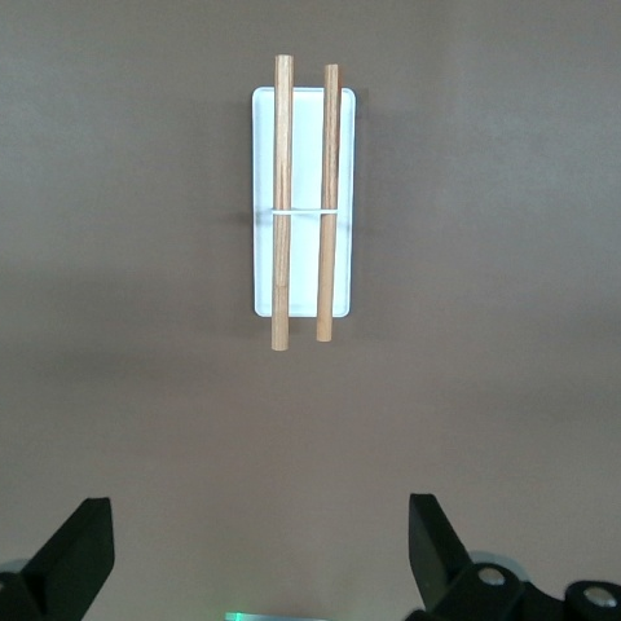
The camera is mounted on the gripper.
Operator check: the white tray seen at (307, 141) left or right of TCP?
Right.
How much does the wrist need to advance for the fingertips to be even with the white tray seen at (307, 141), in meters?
Roughly 0.375 meters.
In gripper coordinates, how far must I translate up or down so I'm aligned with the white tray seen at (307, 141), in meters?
Up: 0.211 meters.
